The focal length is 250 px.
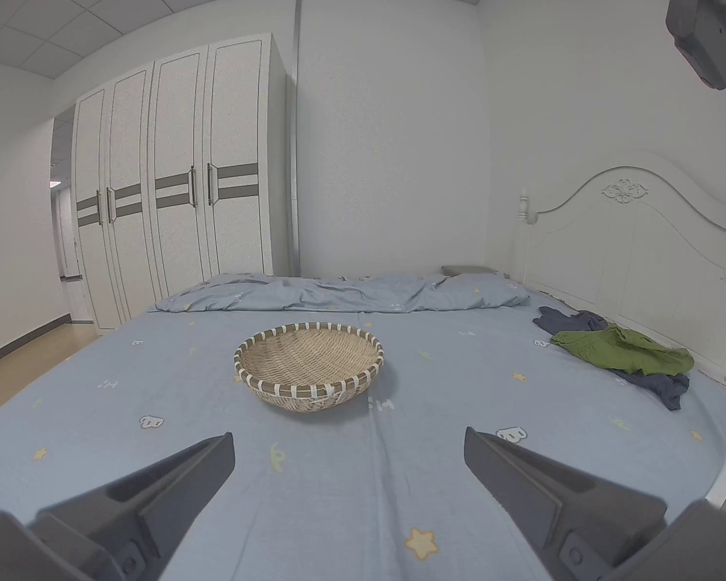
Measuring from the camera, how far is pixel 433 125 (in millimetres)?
1764

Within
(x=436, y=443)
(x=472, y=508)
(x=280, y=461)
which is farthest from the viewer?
(x=436, y=443)

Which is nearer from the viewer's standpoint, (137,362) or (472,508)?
(472,508)

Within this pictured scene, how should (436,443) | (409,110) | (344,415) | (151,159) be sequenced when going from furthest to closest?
(409,110)
(151,159)
(344,415)
(436,443)

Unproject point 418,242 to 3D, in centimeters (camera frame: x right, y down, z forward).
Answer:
(43.3, -37.9, 197.1)

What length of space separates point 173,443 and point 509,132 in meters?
2.280

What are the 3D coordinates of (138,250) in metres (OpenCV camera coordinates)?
(-1.421, -0.282, 1.264)

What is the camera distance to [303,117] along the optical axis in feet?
5.444

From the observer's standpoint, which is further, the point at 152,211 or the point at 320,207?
the point at 320,207

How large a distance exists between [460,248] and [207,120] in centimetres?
197.7

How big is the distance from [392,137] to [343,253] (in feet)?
3.172

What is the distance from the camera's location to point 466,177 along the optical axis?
74.43 inches

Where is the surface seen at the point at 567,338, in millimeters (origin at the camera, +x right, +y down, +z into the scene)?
(611, 130, 627)

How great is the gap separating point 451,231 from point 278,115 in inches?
59.77

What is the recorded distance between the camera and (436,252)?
2.004m

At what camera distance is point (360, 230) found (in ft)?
6.263

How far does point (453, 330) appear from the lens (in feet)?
2.462

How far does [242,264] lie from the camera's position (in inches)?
54.30

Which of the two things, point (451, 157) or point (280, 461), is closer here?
point (280, 461)

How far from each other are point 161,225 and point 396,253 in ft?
5.389

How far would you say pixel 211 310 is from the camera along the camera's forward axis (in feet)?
2.929

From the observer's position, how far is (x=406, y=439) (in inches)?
13.28

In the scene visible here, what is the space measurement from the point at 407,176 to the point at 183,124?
1.552 meters
